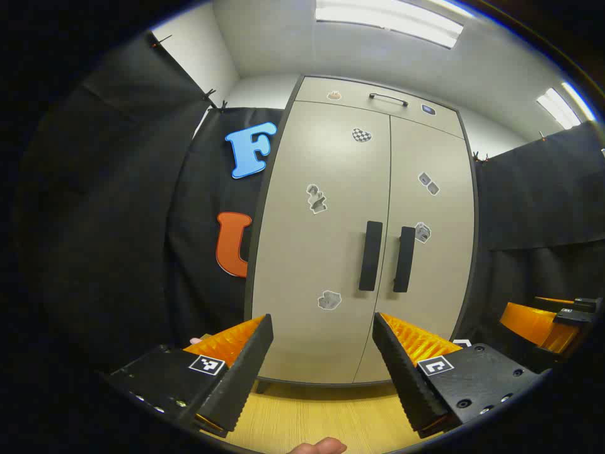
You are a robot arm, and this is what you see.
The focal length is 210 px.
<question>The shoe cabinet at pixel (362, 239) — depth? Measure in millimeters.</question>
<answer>Approx. 393 millimeters.</answer>
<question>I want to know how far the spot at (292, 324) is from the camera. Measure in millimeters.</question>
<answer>Approx. 391 millimeters.</answer>
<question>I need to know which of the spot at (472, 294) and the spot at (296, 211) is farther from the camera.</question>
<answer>The spot at (472, 294).</answer>
